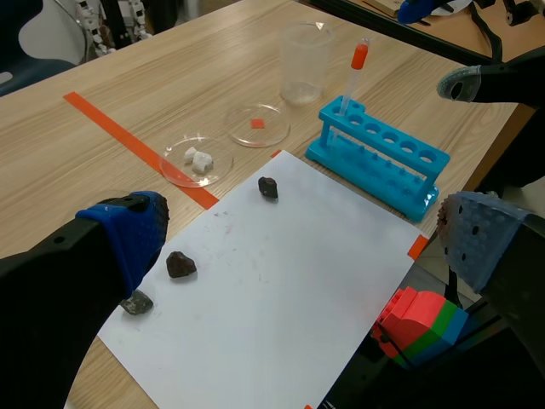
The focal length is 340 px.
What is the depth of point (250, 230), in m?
0.367
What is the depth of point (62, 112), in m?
0.483
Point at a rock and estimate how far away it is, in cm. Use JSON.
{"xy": [180, 266], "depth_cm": 31.9}
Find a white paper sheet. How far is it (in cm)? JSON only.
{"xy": [260, 331], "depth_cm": 29.9}
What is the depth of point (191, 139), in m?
0.456
